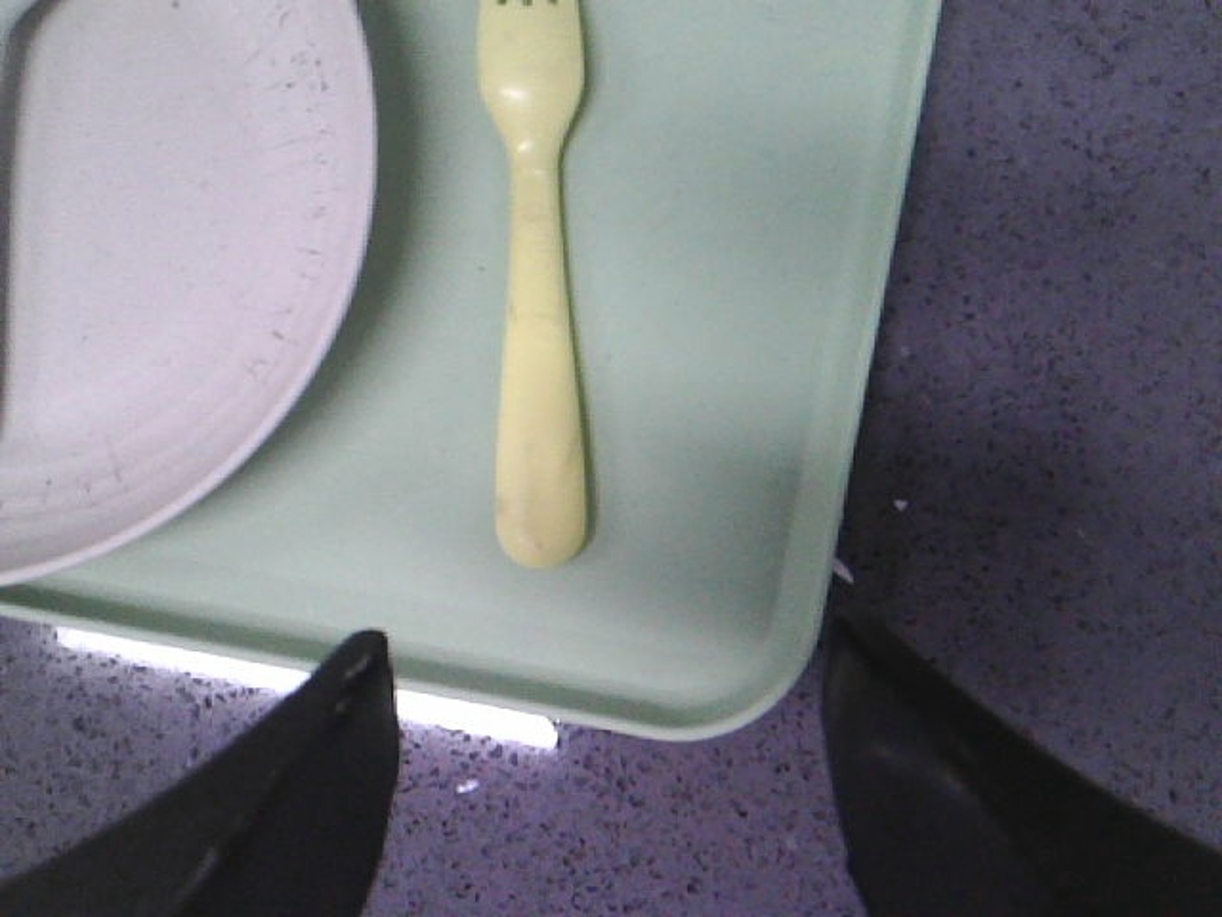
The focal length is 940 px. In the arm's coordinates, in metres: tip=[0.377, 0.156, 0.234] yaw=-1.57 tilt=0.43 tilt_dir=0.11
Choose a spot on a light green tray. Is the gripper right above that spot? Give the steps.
Light green tray: at (764, 383)
Going straight down, the gripper lands at: (649, 597)
Offset right in the image: about 0.031 m
Offset up in the image: about 0.053 m
Image right, in the arm's axes = (cos(yaw), sin(yaw)) = (cos(-1.57), sin(-1.57)) = (0.001, -1.000)
Image up, in the arm's axes = (-sin(yaw), cos(yaw)) = (1.000, 0.001)
Move = offset right * image right + offset up * image up = 0.031 * (0.001, -1.000) + 0.053 * (1.000, 0.001) = (0.053, -0.031) m
Target = tip + move = (0.377, 0.156) + (0.053, -0.031) = (0.430, 0.125) m
Distance to move = sqrt(0.053^2 + (-0.031)^2) = 0.061 m
Lined up (within 0.02 m)? 0.061 >= 0.02, so no
